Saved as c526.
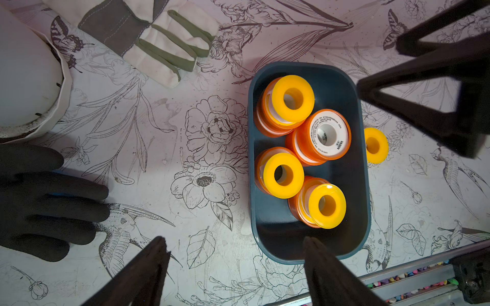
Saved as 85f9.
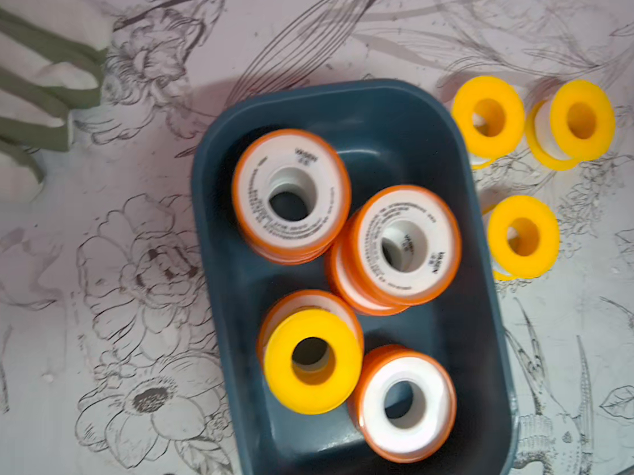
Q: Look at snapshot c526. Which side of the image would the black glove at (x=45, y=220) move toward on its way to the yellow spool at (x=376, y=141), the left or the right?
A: right
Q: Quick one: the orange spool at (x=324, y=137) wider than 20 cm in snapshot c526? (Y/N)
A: N
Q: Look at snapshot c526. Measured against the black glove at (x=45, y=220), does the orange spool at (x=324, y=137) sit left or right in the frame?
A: right
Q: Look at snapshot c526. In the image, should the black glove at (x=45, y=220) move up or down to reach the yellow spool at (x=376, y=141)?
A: up
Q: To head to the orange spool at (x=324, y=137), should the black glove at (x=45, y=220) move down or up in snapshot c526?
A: up
